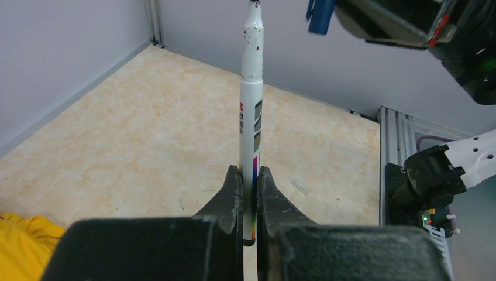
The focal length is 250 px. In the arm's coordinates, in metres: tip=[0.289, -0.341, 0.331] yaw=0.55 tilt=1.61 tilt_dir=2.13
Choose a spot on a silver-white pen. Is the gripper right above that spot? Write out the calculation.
Silver-white pen: pixel (252, 106)
Going straight down, the gripper lands at: (252, 173)
Gap right in the picture ≈ -0.005 m
Gap up in the picture ≈ -0.004 m
Picture right, in the arm's axes = (cos(yaw), sin(yaw)) = (cos(0.55), sin(0.55)) = (0.853, 0.523)
Picture up, in the arm's axes = (-sin(yaw), cos(yaw)) = (-0.523, 0.853)
Move = gap right · picture right + gap up · picture up = -0.005 · (0.853, 0.523) + (-0.004) · (-0.523, 0.853) = (-0.002, -0.006) m
New position = tip + move = (0.289, -0.341) + (-0.002, -0.006) = (0.287, -0.347) m
Distance to move = √((-0.002)² + (-0.006)²) = 0.006 m
Lined up (within 0.02 m)? 0.006 < 0.02, so yes
